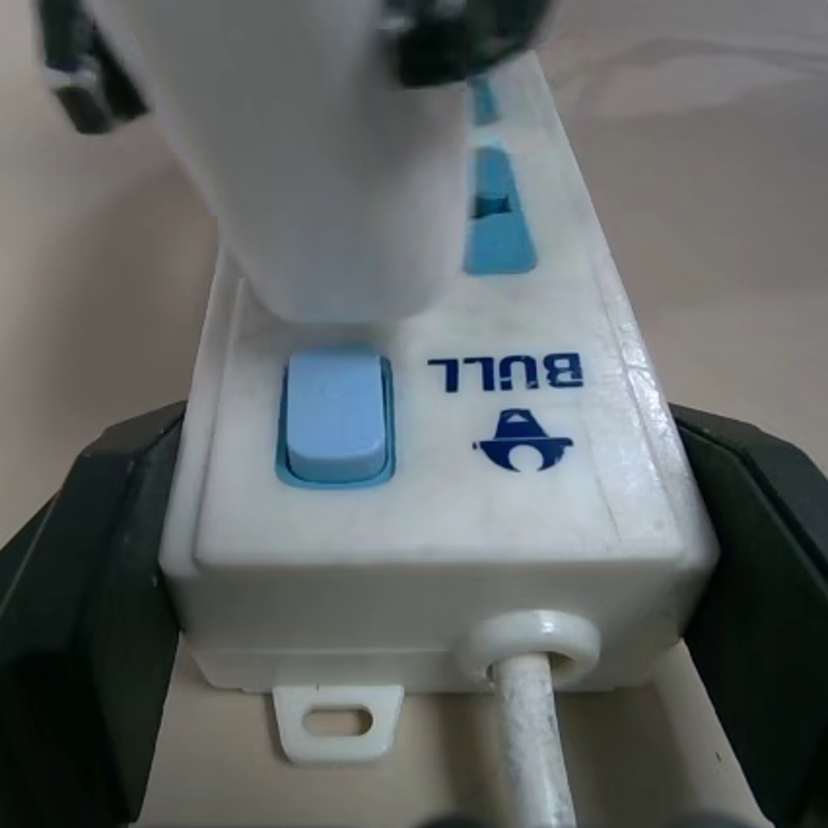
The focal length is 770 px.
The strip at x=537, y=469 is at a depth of 8.3 cm.
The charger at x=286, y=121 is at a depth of 5.7 cm.
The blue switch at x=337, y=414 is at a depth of 8.5 cm.
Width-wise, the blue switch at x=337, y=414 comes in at 1.2 cm.
